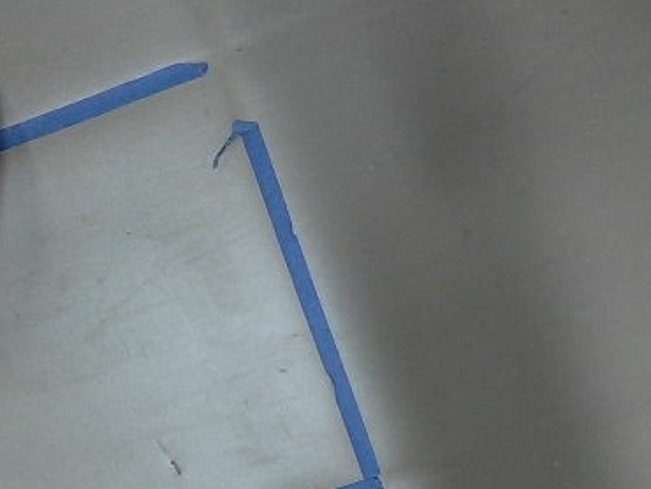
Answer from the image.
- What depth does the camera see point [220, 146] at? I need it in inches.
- Approximately 16.3 inches
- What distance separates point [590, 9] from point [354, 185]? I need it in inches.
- Approximately 5.4 inches
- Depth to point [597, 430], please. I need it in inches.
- Approximately 17.3 inches
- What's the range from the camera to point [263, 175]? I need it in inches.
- Approximately 16.4 inches
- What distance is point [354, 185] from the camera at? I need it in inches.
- Approximately 16.3 inches
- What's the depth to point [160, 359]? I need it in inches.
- Approximately 17.3 inches
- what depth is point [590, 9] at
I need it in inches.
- Approximately 15.5 inches
